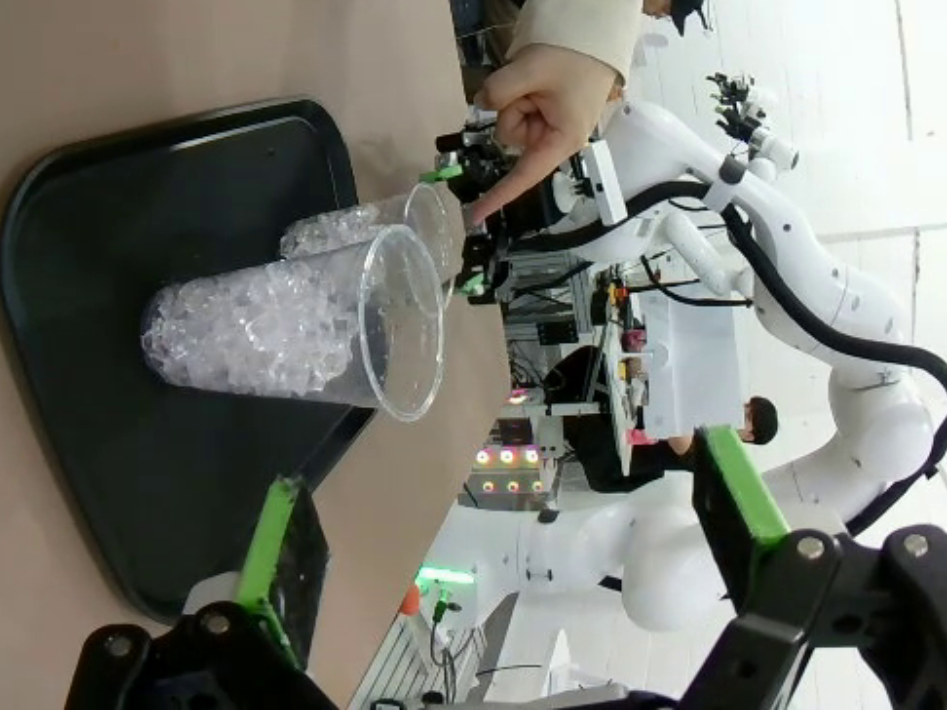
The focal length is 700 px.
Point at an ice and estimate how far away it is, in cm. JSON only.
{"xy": [271, 328], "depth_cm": 30.9}
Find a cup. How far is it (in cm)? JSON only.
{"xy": [340, 324], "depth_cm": 29.5}
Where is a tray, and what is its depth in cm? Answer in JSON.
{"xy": [115, 217], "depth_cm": 33.4}
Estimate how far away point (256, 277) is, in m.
0.326
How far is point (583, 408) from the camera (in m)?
2.827
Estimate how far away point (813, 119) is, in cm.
372.8
